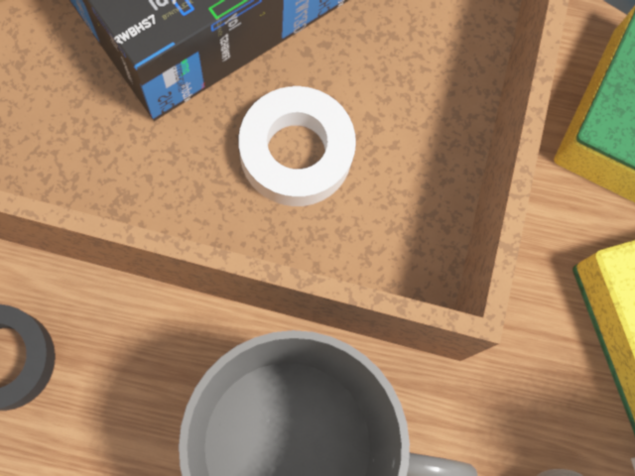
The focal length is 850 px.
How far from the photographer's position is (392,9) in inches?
18.91

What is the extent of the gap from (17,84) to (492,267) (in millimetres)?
271

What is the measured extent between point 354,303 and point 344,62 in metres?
0.16

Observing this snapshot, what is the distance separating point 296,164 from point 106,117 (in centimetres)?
10.6

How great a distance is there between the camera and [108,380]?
424 mm

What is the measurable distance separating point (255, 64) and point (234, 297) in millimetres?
133

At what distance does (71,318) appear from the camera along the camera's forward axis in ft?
1.41

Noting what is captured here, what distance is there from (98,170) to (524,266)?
0.23 metres

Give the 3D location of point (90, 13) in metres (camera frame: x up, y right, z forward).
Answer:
(0.112, -0.113, 0.418)

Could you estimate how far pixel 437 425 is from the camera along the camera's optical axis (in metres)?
0.43

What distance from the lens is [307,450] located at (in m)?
0.42

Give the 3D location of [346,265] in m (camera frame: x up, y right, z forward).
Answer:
(-0.014, 0.015, 0.443)

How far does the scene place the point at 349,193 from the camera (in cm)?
45.2

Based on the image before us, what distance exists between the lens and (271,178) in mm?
432

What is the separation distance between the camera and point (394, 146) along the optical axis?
1.511ft

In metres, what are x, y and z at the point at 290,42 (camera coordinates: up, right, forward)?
(0.109, -0.015, 0.472)

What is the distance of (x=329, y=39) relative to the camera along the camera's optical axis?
474 millimetres
